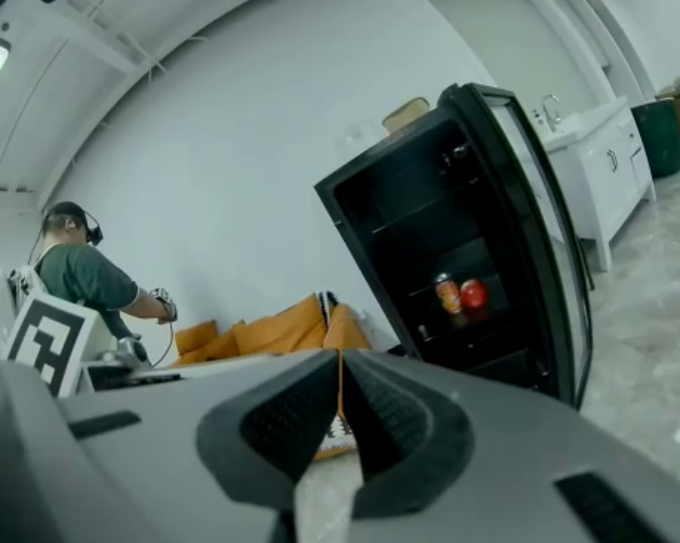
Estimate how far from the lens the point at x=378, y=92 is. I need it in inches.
about 39.6 in
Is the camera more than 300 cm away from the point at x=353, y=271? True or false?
false
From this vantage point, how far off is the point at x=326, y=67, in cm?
about 98.2 cm
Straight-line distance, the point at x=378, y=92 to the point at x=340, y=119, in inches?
about 11.1 in
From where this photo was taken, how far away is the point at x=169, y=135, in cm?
about 111.5 cm
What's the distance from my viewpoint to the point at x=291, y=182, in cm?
about 113.9 cm
